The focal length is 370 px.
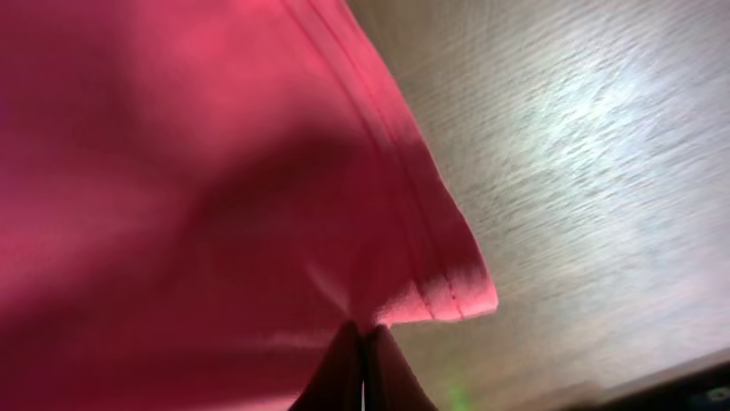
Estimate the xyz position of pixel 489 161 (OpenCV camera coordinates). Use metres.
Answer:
(0.045, -0.015, 0.130)

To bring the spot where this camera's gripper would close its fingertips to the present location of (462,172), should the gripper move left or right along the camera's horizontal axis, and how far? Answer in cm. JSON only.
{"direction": "right", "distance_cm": 3.6}

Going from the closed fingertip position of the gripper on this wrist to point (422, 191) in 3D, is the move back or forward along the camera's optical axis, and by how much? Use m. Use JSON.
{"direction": "forward", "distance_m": 0.032}

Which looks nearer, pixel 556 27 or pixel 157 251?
pixel 556 27

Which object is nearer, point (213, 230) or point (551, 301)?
point (213, 230)

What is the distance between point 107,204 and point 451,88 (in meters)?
0.124

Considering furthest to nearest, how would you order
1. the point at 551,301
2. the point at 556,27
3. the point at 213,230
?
the point at 551,301 → the point at 213,230 → the point at 556,27

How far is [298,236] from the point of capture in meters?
0.136

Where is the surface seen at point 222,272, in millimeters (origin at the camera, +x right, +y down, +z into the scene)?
(-54, 27, 145)

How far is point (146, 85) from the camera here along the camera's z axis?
0.108 metres

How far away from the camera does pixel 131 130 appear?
0.380 feet

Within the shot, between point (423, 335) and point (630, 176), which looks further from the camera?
point (423, 335)

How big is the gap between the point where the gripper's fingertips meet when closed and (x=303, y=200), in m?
0.054

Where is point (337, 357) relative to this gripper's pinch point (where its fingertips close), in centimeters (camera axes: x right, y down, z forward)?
(-0.5, -0.5, -2.3)

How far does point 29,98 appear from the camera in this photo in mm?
108

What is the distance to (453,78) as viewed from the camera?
0.373ft

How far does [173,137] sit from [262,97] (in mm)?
33

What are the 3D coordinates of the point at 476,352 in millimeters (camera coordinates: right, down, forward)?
(59, 75, 188)

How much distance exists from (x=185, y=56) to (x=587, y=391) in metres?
0.264

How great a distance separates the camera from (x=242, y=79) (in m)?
0.108

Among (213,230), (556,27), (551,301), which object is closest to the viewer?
(556,27)

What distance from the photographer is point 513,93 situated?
11.8 centimetres

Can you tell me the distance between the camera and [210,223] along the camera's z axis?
0.136 meters

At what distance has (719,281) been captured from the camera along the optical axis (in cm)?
17.4

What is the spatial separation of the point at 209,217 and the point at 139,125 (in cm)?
3.8

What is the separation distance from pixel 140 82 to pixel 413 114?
0.271 ft
